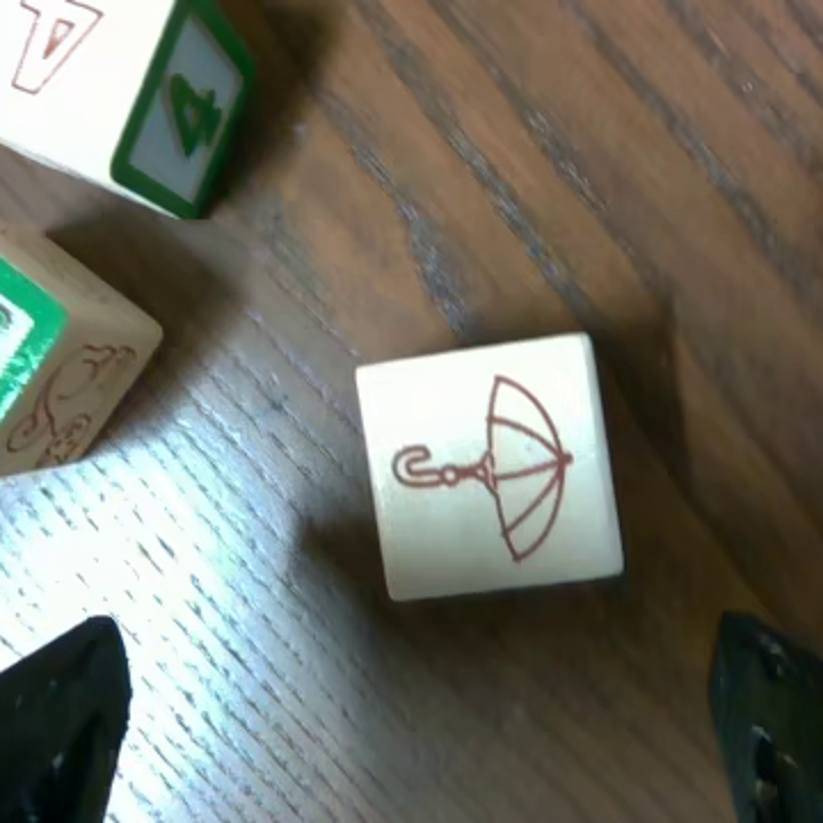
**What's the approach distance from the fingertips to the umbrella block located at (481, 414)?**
around 1.1 centimetres

